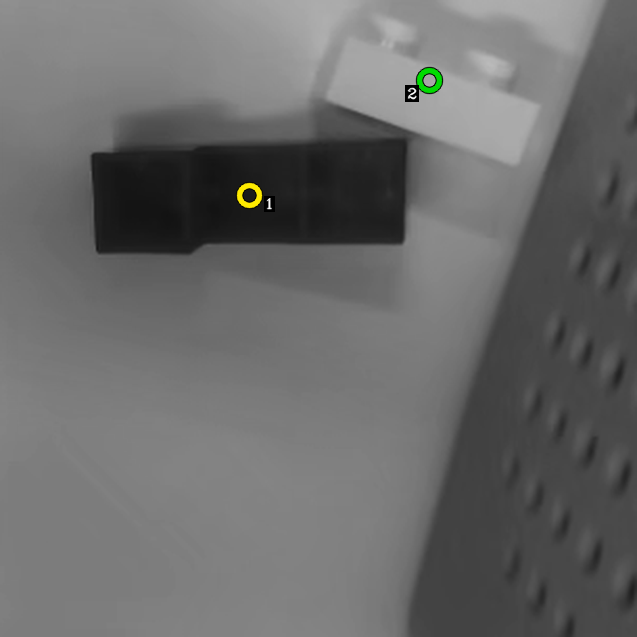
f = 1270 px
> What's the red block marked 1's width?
around 15 mm
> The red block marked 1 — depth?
around 195 mm
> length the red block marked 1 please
around 47 mm
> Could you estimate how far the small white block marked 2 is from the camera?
around 185 mm
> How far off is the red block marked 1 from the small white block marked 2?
around 31 mm
